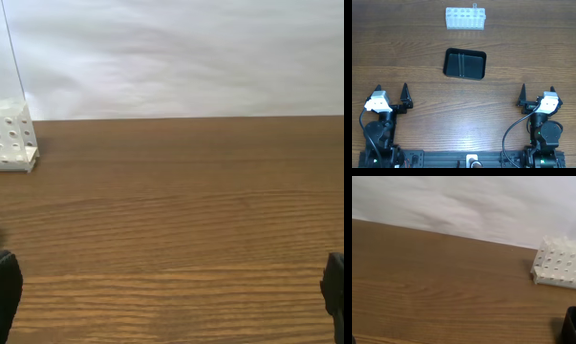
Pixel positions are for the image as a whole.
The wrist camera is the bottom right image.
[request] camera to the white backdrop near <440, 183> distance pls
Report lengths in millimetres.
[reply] About 579 millimetres.
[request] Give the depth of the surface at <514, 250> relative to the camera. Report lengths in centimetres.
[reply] The surface at <514, 250> sits about 62.3 centimetres away.
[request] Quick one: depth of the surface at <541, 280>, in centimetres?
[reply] Close to 48.2 centimetres.
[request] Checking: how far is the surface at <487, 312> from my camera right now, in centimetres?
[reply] 37.7 centimetres from the camera.
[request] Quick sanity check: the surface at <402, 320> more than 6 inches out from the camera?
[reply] yes
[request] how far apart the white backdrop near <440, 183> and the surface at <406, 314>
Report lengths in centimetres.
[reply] The distance is about 37.0 centimetres.
